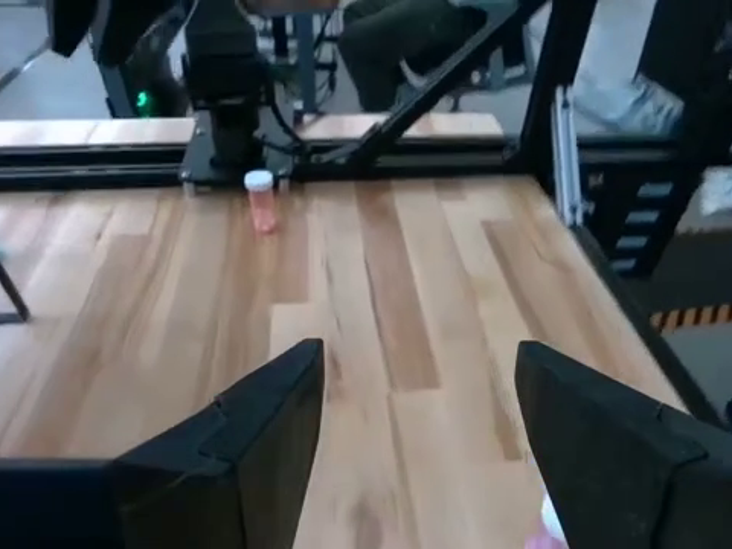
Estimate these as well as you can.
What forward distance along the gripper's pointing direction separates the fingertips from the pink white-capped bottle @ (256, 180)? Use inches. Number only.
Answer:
15
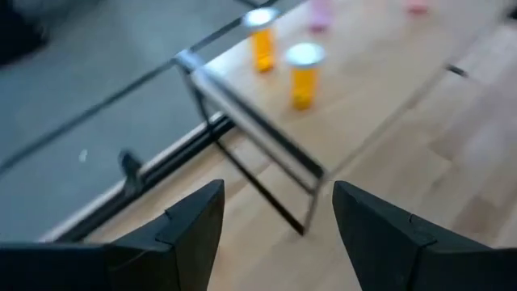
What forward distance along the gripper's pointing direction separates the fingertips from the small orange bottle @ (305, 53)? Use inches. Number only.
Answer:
5
